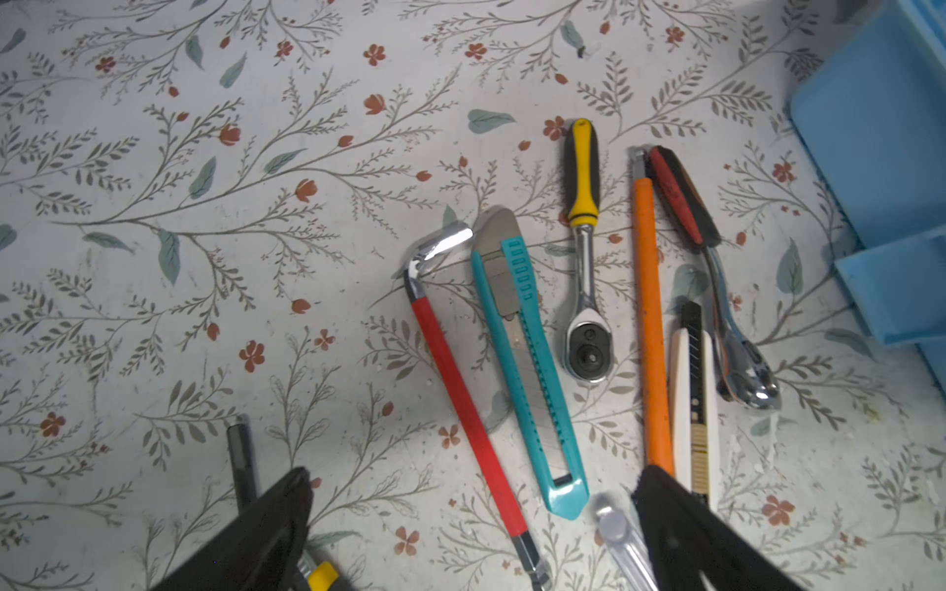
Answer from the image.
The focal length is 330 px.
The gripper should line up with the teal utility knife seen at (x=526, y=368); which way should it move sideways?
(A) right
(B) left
A
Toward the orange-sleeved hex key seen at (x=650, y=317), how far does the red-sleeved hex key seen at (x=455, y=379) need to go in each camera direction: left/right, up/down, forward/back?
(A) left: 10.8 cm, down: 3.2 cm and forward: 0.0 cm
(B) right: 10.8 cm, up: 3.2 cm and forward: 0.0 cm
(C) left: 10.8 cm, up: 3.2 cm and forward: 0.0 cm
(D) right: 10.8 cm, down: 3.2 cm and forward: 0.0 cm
B
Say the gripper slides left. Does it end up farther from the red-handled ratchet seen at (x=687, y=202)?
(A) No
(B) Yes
B
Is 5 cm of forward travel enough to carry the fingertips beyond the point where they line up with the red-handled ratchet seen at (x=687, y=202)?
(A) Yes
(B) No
B
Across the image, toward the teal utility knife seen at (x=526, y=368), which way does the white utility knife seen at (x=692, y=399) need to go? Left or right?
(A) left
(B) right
A
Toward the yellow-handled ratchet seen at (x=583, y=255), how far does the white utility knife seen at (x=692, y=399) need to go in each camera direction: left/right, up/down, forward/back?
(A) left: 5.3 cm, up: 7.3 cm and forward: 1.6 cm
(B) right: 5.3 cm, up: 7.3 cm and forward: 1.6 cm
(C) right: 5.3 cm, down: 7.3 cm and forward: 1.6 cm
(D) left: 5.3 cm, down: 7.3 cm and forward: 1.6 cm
A
